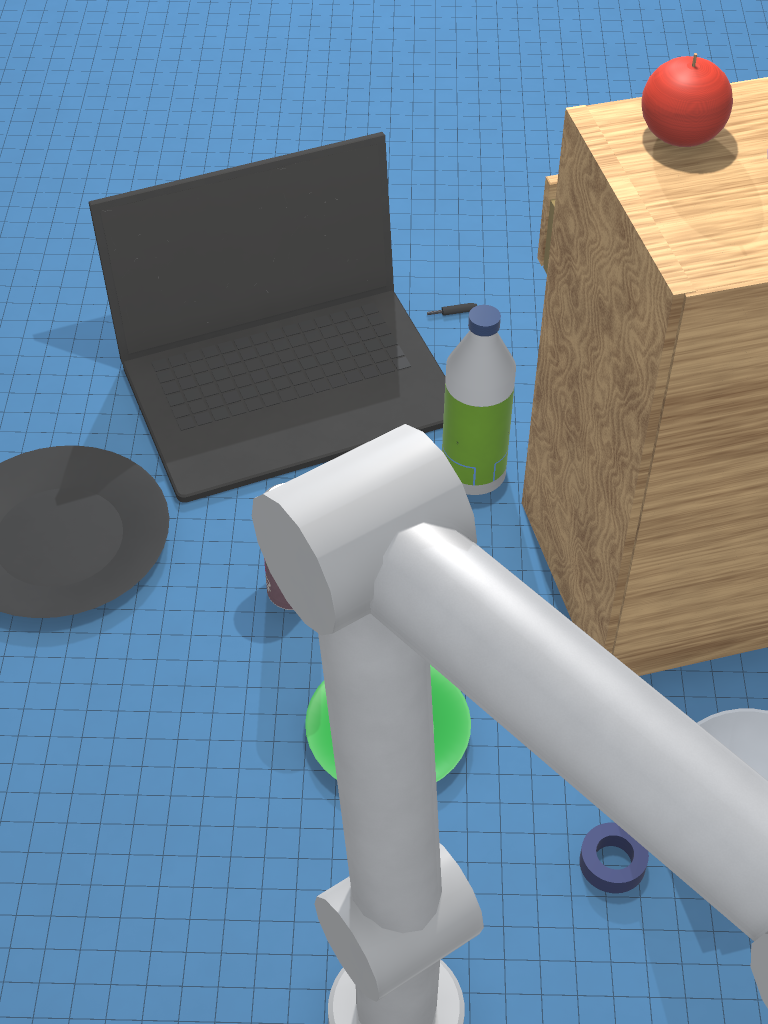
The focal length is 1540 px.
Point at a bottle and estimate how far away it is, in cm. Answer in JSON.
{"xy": [479, 404], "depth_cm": 148.4}
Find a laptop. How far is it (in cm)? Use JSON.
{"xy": [264, 315], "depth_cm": 172.5}
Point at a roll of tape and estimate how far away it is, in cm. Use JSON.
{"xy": [606, 874], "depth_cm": 128.8}
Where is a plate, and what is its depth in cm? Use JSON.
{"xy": [75, 529], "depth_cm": 154.8}
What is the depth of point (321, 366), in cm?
168.9
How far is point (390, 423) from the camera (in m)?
1.634
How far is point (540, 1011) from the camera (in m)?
1.231
